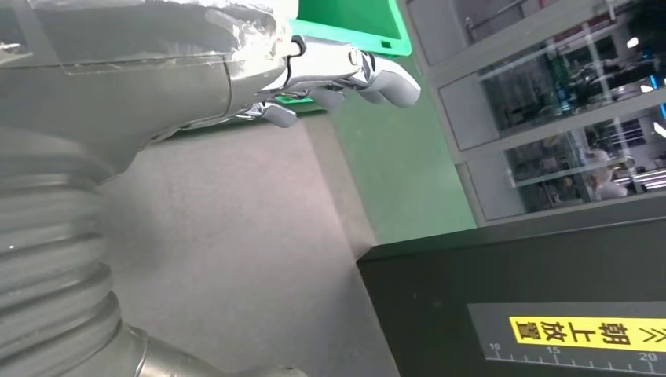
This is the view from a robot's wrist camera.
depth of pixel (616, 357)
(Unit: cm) From the viewpoint of this photo, pixel (616, 357) is 19.8 centimeters away.
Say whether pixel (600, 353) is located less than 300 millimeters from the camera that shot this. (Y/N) Y
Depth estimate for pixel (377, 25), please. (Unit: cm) The z-distance from the camera to pixel (377, 25) is 32.7 centimeters.
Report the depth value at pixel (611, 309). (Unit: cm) The depth of pixel (611, 309) is 19.2 centimeters.
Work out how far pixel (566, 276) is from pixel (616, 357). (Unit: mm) The vector from pixel (566, 276) to pixel (616, 357) has a length of 54 millimeters.
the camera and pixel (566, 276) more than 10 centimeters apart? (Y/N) Y
